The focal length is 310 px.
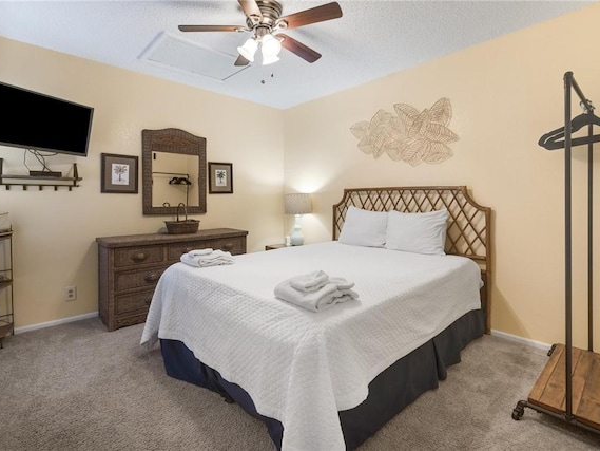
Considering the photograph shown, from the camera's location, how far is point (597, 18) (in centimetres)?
223

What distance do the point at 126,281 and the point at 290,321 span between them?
210cm

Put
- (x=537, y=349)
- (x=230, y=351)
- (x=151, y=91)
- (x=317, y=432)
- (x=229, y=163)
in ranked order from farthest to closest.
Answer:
(x=229, y=163) > (x=151, y=91) > (x=537, y=349) > (x=230, y=351) > (x=317, y=432)

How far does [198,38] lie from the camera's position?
8.44ft

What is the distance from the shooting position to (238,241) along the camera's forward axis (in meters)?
3.58

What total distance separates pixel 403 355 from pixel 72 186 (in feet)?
10.2

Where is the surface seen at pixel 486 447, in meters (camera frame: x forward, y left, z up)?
(1.49, -0.87, -1.04)

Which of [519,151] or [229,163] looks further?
[229,163]

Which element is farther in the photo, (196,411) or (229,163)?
(229,163)

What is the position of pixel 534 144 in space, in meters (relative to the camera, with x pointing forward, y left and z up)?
(2.48, -1.81, 0.63)

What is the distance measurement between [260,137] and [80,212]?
7.96 feet

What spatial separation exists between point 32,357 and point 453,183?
147 inches

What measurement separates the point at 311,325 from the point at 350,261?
1261mm

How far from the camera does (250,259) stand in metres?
2.46

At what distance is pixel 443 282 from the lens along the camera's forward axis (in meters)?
2.11

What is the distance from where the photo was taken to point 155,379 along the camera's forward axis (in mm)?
1983

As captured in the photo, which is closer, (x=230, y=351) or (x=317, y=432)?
(x=317, y=432)

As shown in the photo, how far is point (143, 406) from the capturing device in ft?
5.66

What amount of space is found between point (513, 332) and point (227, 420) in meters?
2.39

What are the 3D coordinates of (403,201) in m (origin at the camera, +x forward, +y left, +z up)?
(3.29, -1.07, 0.25)

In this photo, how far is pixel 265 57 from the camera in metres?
2.06

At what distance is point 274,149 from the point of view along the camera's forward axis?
4578mm

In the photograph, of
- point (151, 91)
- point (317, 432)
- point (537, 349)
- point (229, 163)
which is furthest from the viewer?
point (229, 163)
